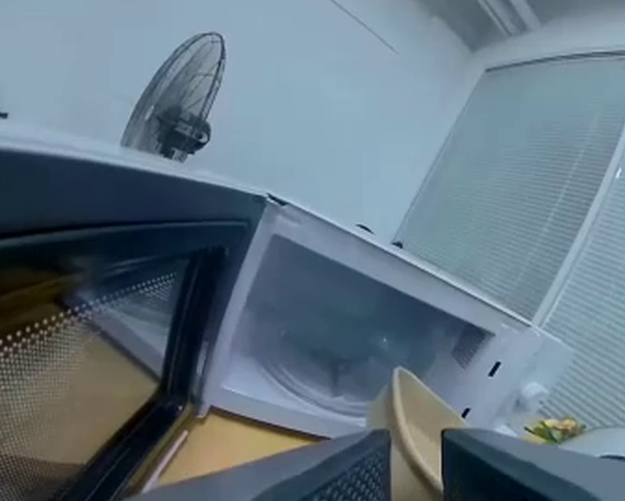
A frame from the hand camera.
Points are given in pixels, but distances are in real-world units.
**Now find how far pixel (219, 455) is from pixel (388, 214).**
171.1 cm

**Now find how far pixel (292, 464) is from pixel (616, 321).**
99.9 cm

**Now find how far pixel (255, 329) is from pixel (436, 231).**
128.7 cm

